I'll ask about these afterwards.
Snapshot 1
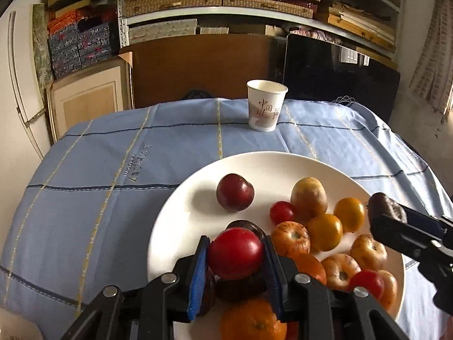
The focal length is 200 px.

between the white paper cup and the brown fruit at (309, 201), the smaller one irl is the brown fruit.
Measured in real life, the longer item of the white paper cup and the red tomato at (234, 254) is the white paper cup.
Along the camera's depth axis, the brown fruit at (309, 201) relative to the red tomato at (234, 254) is farther.
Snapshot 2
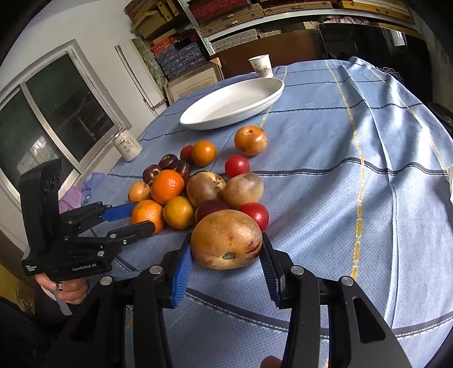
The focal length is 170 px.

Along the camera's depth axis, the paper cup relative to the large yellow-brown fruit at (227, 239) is farther.
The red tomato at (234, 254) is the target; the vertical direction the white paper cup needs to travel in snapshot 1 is down.
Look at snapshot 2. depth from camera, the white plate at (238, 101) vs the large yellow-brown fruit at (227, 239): farther
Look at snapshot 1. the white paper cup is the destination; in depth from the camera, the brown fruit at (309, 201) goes farther
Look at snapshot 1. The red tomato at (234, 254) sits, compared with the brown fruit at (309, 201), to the left in the photo.
